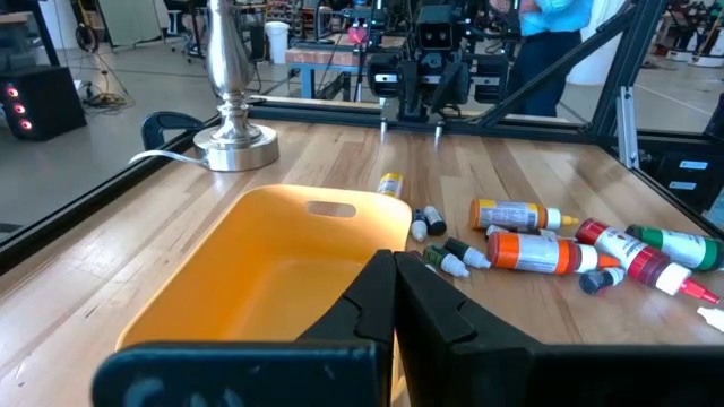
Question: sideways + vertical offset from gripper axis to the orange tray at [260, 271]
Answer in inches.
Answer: It's 4.2 in left and 4.6 in down.

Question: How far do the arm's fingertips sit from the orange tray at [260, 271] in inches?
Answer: My estimate: 10.0 in.

